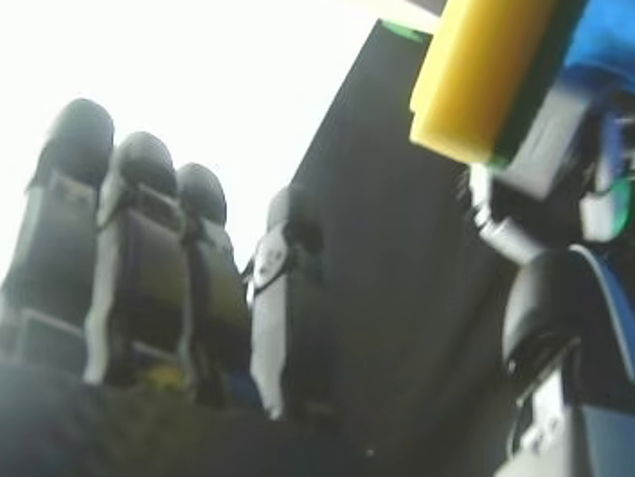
does the camera sit more than 9 cm from the spot at [508, 137]
A: Yes B: No
Answer: A
The spot at [481, 146] is how far from the camera?
A: 16 cm B: 59 cm C: 30 cm
Answer: A
Could you check if the spot at [522, 38] is closer to the camera than 7 cm?
A: Yes B: No
Answer: B
Camera distance of the spot at [488, 116]?
A: 27 cm B: 15 cm
Answer: B
How far back from the lens is the spot at [533, 26]?
A: 14 cm B: 30 cm C: 7 cm D: 61 cm
Answer: A
How far apart, point to point, are the spot at [508, 137] and the spot at [535, 24]?
A: 3 cm B: 6 cm
Answer: A
Need depth of the spot at [535, 24] from the camera.
A: 14 cm B: 121 cm C: 60 cm D: 29 cm
Answer: A
